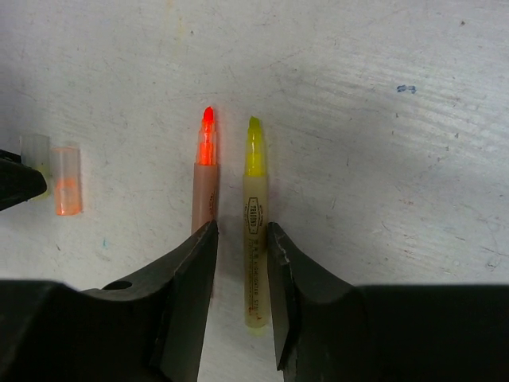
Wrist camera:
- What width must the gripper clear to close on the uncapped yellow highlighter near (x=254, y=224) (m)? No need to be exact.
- I'd estimate 0.01m.
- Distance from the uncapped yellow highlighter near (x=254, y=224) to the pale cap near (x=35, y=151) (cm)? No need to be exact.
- Looks like 15cm.
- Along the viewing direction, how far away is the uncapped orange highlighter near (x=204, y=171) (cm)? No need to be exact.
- I'd say 15cm.
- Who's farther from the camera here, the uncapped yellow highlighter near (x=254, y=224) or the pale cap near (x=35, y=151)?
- That would be the pale cap.
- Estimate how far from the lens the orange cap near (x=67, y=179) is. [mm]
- The depth is 177mm.
